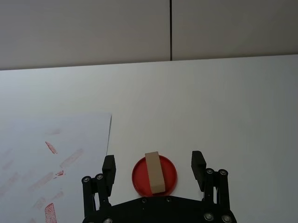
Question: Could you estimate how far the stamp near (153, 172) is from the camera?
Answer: It's 236mm away.

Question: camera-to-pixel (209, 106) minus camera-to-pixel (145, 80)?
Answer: About -61mm.

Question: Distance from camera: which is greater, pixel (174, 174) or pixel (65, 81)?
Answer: Pixel (65, 81) is the more distant one.

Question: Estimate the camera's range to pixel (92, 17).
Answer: About 388mm from the camera.

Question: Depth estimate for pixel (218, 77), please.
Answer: 403mm or so.

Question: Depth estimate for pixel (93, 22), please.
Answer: About 397mm.

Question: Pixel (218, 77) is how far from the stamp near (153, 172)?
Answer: I'd say 271mm.

